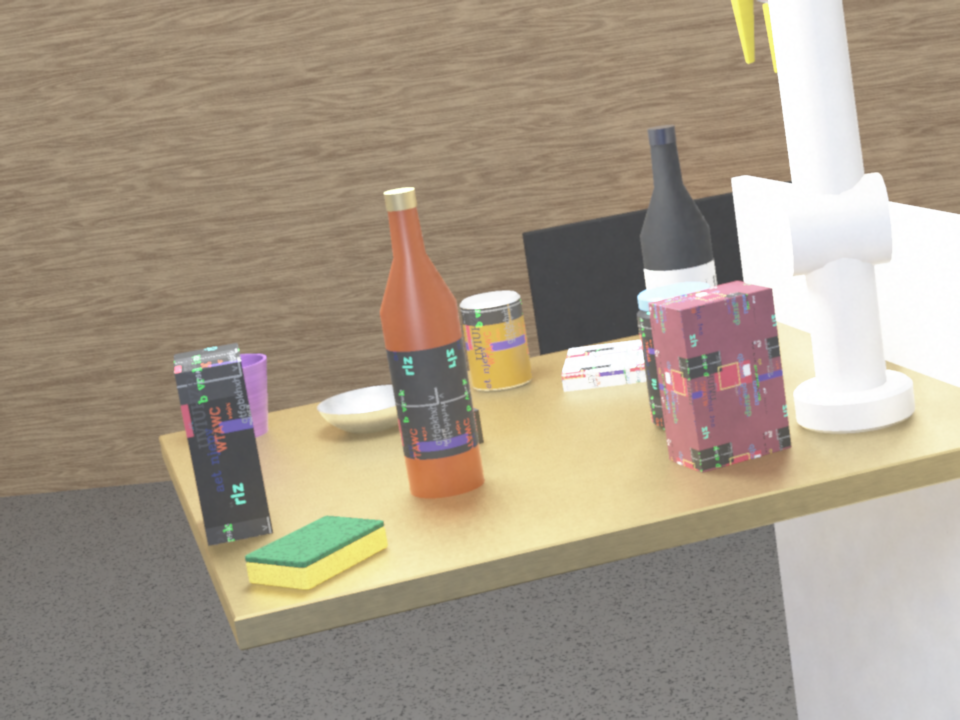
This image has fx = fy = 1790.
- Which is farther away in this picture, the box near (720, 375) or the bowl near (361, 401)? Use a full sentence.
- Between the box near (720, 375) and the bowl near (361, 401), the more distant from the lens is the bowl.
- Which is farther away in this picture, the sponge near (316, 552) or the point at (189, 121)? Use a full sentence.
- Between the sponge near (316, 552) and the point at (189, 121), the more distant from the lens is the point at (189, 121).
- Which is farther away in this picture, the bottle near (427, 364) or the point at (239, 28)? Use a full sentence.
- Between the bottle near (427, 364) and the point at (239, 28), the more distant from the lens is the point at (239, 28).
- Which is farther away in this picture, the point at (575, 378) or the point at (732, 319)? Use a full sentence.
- Between the point at (575, 378) and the point at (732, 319), the more distant from the lens is the point at (575, 378).
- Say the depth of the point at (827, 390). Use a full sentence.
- The estimated depth of the point at (827, 390) from the camera is 1.79 m.
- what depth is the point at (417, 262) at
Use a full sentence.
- The estimated depth of the point at (417, 262) from the camera is 1.74 m.
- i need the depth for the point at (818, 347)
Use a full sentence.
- The point at (818, 347) appears at a camera distance of 1.79 m.
